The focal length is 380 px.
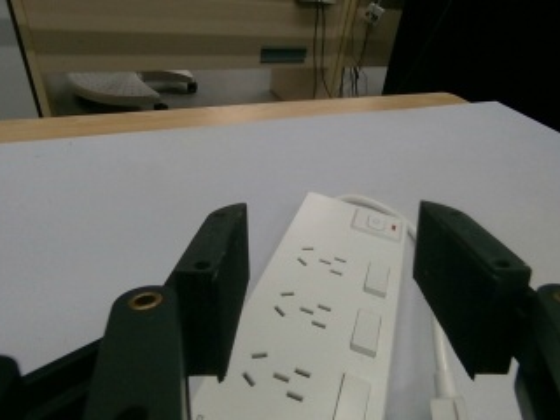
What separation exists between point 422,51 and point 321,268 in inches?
58.84

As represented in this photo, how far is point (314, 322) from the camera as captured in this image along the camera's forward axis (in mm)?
212

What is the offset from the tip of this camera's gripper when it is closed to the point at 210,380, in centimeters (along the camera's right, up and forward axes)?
(-4.6, -7.3, 6.6)

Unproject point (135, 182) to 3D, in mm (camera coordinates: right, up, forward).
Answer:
(-127, 24, 339)

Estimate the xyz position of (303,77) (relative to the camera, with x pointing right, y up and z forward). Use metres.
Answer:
(0.113, 0.626, 1.795)

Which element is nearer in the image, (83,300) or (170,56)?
(83,300)

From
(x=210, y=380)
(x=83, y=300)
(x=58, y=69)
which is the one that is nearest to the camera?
(x=210, y=380)

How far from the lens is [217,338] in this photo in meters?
0.076

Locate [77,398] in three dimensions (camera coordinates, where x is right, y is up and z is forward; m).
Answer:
(-0.033, -0.031, 0.062)

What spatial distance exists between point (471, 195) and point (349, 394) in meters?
0.293

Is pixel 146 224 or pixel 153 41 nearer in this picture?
pixel 146 224

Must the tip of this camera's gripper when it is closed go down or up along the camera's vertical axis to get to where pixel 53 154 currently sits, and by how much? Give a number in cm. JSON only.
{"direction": "up", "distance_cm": 5.9}

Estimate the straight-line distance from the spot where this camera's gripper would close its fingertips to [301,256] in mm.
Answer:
143

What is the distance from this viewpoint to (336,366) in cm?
19.2

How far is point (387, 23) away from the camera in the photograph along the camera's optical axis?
167.3 cm

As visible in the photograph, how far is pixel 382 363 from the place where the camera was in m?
0.196

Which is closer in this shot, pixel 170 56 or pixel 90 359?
pixel 90 359

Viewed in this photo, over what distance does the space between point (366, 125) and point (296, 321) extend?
1.189 feet

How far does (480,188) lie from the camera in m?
0.409

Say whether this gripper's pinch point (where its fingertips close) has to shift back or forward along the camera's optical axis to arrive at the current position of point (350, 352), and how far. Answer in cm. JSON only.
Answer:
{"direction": "forward", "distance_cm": 8.6}

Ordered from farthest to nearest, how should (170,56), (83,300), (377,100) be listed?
(170,56), (377,100), (83,300)

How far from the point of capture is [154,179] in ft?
1.141

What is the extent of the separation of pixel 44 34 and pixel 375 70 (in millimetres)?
1375

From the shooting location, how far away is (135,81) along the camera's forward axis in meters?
1.808

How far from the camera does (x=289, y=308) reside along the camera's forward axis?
218 millimetres

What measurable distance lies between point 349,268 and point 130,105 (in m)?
1.710

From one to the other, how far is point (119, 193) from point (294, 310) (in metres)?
0.193
